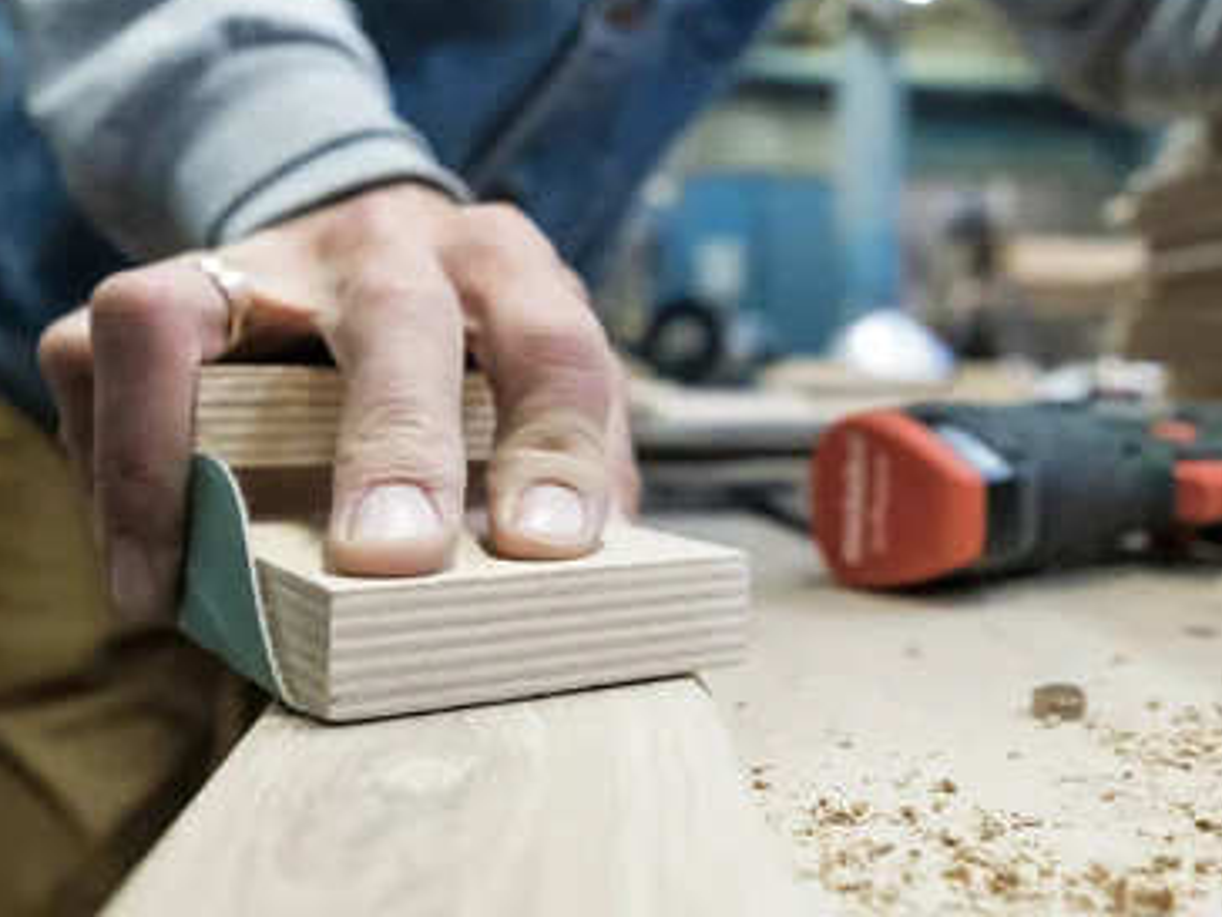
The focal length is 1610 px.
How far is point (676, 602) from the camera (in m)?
0.294
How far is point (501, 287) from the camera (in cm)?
33.9
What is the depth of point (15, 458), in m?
0.548
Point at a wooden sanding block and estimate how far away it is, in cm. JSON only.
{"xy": [421, 616], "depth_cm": 27.1}
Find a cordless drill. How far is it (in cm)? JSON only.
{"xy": [1149, 485], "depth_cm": 44.8}
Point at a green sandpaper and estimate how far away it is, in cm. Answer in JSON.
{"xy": [226, 579], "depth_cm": 30.0}
